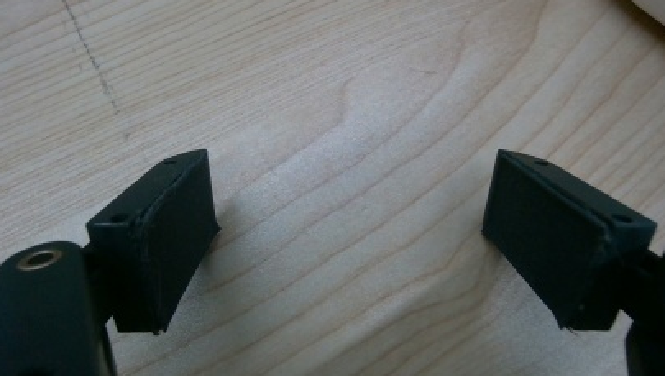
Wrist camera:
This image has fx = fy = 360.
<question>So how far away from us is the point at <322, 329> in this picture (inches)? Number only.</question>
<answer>3.6</answer>
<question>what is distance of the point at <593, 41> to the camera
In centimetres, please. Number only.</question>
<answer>13.4</answer>
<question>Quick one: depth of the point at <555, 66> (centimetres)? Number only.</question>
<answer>12.9</answer>
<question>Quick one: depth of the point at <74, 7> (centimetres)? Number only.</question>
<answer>13.5</answer>
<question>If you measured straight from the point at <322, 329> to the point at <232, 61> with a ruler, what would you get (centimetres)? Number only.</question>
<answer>9.5</answer>
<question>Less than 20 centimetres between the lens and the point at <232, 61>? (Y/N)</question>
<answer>Y</answer>
